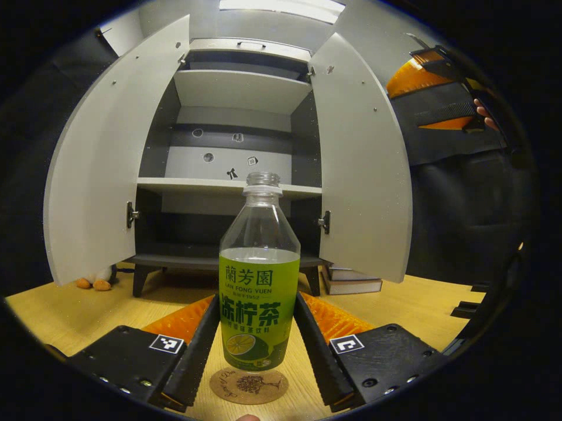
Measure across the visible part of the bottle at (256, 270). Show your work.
Actual size ≈ 5.2 cm
Endpoints: (219, 270), (298, 272)
Size in the image = √((298 − 219)² + (272 − 270)²) = 79 px
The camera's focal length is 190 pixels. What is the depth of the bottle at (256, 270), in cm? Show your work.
Distance = focal length × actual size ÷ size in the image = 190 × 5.2 ÷ 79 = 12.5 cm
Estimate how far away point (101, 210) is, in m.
0.203
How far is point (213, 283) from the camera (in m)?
0.506
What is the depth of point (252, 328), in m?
0.105
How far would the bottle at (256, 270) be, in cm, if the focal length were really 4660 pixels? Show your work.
Distance = focal length × actual size ÷ size in the image = 4660 × 5.2 ÷ 79 = 306.7 cm
